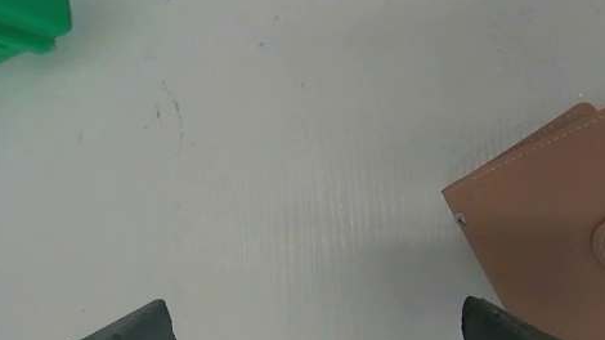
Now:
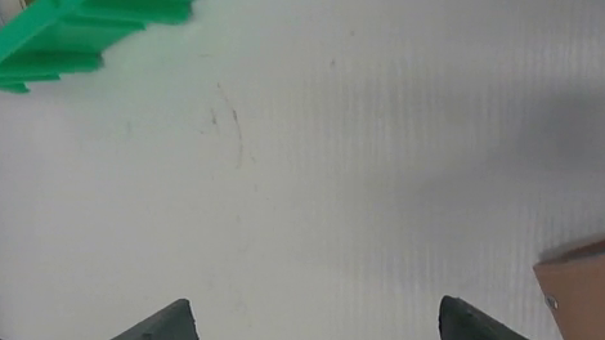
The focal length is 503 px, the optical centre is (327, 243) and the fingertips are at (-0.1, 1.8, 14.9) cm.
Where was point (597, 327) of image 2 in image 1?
[501, 232]
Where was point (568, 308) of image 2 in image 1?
[473, 219]
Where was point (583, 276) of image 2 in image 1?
[482, 183]
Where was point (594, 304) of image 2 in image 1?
[495, 209]
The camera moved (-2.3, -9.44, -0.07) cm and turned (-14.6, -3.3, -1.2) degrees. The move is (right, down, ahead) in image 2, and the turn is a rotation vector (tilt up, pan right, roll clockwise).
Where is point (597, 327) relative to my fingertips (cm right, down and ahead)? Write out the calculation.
Same point in image 1: (501, 232)
Lens distortion: small
Without the rotation = (501, 232) rotated by (14.6, 3.3, 1.2) degrees = (543, 103)
Parallax in y = 103 - 327 = -224 px
Pixels from centre = 103 - 243 = -140 px
Depth = (focal length * move down - pixels from centre * move ahead) / parallax = (503 * (-9.44) - (-140) * (-0.07)) / (-224) = (-4748.32 - 9.8) / (-224) = -4758.12 / (-224) = 21.2 cm
Right of the camera = (x - centre x) * depth / focal length = (597 - 327) * 21.2 / 503 = 11.4 cm
Down from the camera = (y - centre y) * depth / focal length = (327 - 243) * 21.2 / 503 = 3.5 cm
Offset = (right, down, depth) - fingertips = (11.4, 3.5, 21.2) - (-0.1, 1.8, 14.9) = (11.5, 1.7, 6.3) cm
Is that point where the fingertips would close? no
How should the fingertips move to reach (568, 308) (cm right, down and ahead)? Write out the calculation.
Same point in image 1: (473, 219)
Lens distortion: small
Without the rotation = (473, 219) rotated by (14.6, 3.3, 1.2) degrees = (515, 88)
Parallax in y = 88 - 308 = -220 px
Pixels from centre = 88 - 243 = -155 px
Depth = (focal length * move down - pixels from centre * move ahead) / parallax = (503 * (-9.44) - (-155) * (-0.07)) / (-220) = (-4748.32 - 10.85) / (-220) = -4759.17 / (-220) = 21.6 cm
Right of the camera = (x - centre x) * depth / focal length = (568 - 327) * 21.6 / 503 = 10.3 cm
Down from the camera = (y - centre y) * depth / focal length = (308 - 243) * 21.6 / 503 = 2.8 cm
Offset = (right, down, depth) - fingertips = (10.3, 2.8, 21.6) - (-0.1, 1.8, 14.9) = (10.4, 1.0, 6.7) cm
Is that point where the fingertips would close? no
